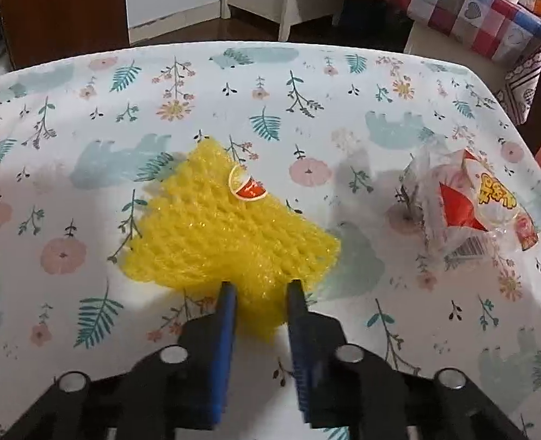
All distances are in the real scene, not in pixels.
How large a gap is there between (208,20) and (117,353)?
159.5 cm

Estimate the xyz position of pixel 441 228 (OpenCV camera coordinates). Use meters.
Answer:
(0.066, 0.004, 0.119)

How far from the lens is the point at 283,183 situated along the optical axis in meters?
0.172

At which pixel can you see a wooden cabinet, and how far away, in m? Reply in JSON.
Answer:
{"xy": [63, 2], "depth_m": 0.297}

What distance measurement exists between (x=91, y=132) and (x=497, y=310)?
250mm

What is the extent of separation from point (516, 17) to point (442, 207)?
37.87 inches

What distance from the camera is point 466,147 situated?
0.214 metres

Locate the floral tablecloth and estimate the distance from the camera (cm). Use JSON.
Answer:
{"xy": [47, 318], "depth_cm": 11.4}

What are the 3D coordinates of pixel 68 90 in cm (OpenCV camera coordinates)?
(-13.7, -8.7, 18.6)

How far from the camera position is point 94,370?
0.107 m

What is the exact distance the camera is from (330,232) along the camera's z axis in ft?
0.521

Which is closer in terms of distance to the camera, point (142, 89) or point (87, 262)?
point (87, 262)

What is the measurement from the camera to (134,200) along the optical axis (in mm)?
154

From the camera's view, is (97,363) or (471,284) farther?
(471,284)

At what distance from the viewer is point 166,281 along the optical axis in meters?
0.130

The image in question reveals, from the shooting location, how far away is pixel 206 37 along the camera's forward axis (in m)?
1.251

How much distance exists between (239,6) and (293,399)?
1.589 metres

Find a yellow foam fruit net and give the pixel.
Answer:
(221, 231)

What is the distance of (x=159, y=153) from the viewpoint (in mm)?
173
